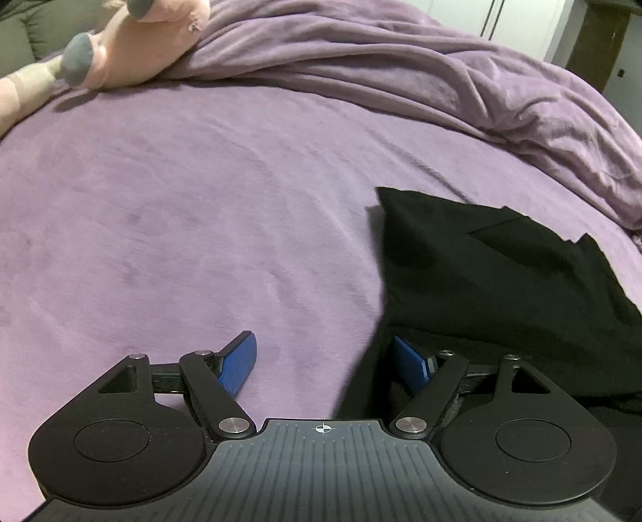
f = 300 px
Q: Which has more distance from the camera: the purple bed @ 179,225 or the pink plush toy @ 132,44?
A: I'd go with the pink plush toy.
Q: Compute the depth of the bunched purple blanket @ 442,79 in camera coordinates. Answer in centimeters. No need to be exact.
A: 42 cm, roughly.
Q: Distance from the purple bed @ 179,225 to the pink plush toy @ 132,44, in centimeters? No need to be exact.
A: Estimated: 42 cm.
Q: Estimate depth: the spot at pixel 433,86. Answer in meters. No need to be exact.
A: The depth is 0.42 m.
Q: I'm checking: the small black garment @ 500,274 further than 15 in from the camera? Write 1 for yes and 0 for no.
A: 0
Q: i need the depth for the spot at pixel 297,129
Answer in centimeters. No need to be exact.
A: Its depth is about 35 cm.
